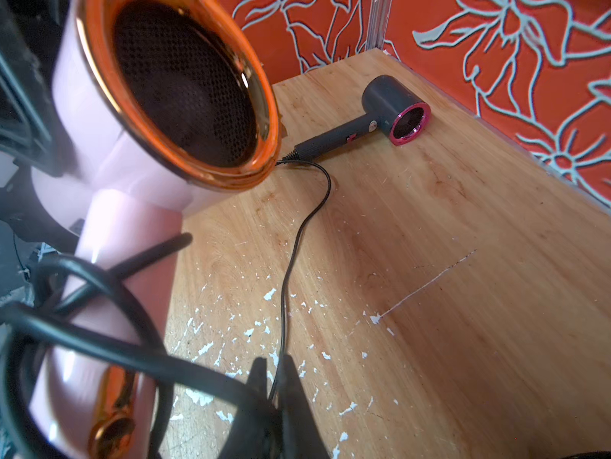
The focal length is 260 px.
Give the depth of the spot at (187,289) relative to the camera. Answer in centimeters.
Maybe 36.5 cm.
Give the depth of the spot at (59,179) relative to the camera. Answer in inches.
Maybe 3.7 in.
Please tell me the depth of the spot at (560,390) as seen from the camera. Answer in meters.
Its depth is about 0.304 m.
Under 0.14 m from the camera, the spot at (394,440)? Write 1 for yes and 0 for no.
0
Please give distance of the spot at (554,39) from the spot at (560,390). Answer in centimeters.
It comes to 44.5 cm.
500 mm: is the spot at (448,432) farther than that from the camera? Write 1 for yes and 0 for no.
0
